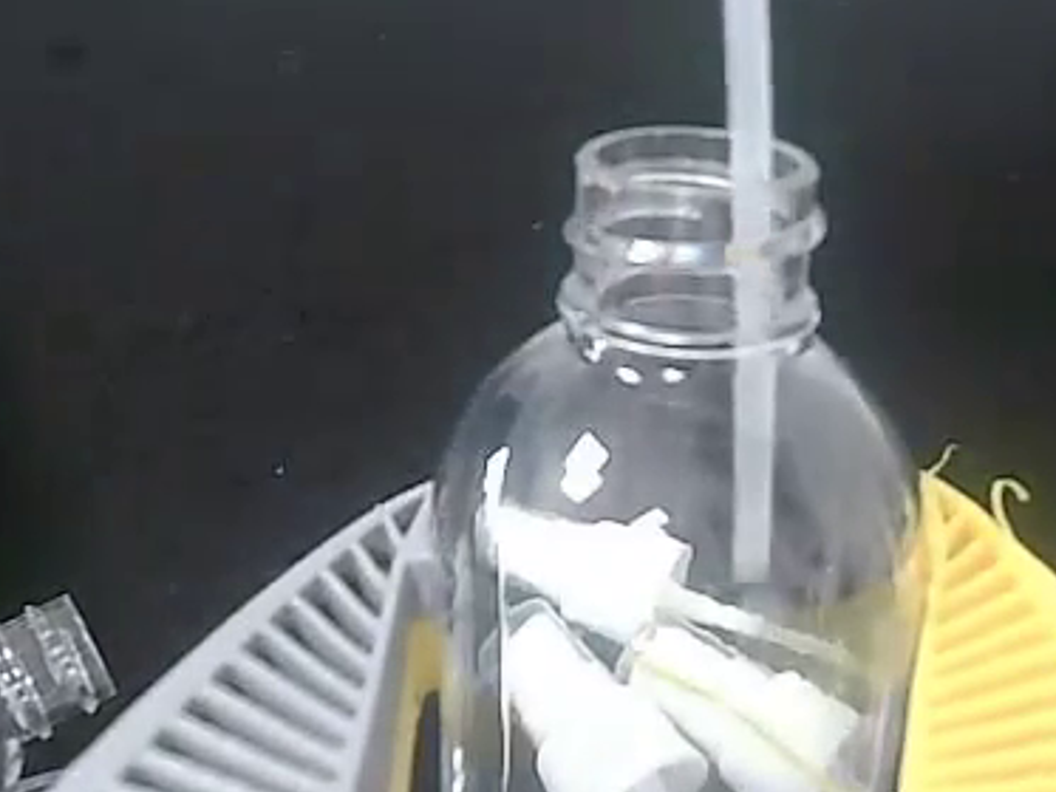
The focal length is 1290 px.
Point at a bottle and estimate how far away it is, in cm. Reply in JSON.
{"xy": [669, 717], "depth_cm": 10.2}
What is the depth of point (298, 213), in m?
0.34
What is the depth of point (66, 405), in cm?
28.5
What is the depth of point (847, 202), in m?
0.35
